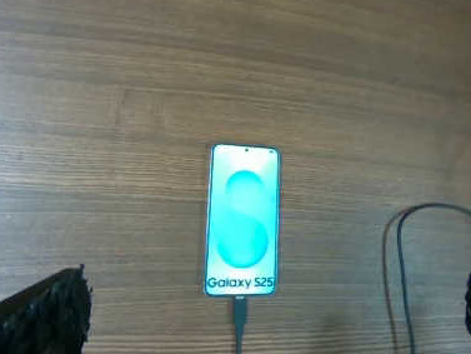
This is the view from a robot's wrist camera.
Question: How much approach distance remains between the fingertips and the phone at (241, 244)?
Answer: About 9.6 in

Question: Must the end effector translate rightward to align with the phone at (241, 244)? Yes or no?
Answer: No

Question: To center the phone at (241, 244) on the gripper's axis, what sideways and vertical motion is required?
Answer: Left by 1.7 in, down by 7.2 in

